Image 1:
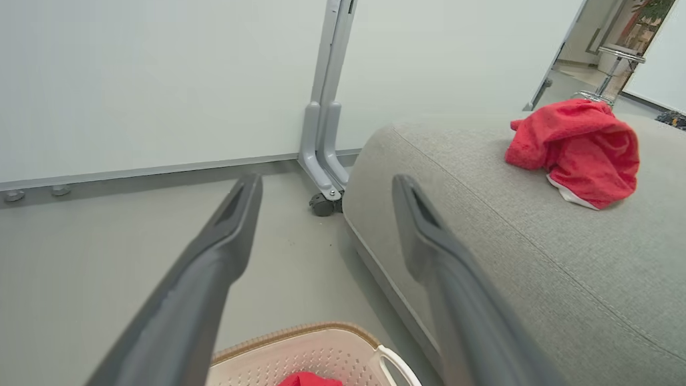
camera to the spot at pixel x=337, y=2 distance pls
about 71.9 cm
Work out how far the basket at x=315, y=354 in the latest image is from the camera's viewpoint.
about 47.0 cm
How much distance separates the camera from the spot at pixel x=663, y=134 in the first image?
about 79.9 cm
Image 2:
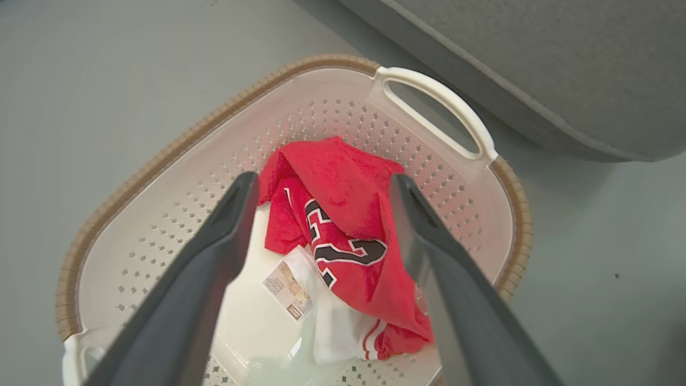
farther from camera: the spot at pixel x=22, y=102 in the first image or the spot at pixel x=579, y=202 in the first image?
the spot at pixel x=22, y=102 in the first image
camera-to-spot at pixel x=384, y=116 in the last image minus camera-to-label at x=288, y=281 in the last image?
about -5.3 cm
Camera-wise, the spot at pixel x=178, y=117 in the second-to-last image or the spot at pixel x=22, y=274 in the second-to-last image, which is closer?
the spot at pixel x=22, y=274 in the second-to-last image
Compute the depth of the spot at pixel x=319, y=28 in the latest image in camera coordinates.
about 46.9 cm
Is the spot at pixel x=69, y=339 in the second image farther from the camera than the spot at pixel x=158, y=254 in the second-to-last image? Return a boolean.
false
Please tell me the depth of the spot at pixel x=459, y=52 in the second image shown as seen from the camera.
about 32.6 cm
